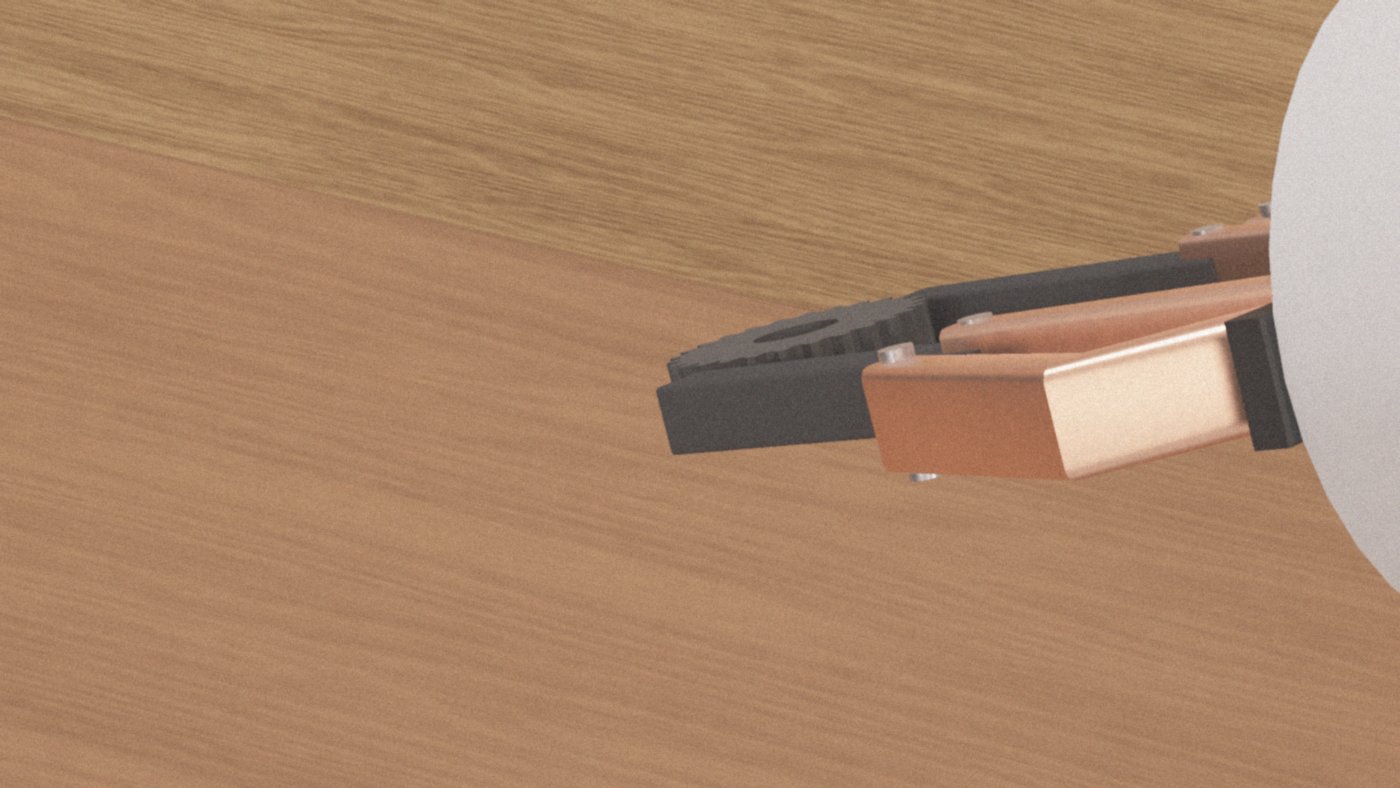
Need depth of point <948, 435> from the camera. (in cm) 48.3 cm
Is point <588, 187> set back farther from the camera than point <597, 429>? Return a boolean. true
Which has the lower depth value, point <1081, 418> or point <1092, 129>? point <1081, 418>
From the camera, how far is point <875, 672>? (in cm) 80.9 cm
So how far away from us is point <1381, 458> in this picture? (in cm) 44.7 cm
How far does point <1092, 129> sit from point <597, 429>? (in cm) 112.1 cm
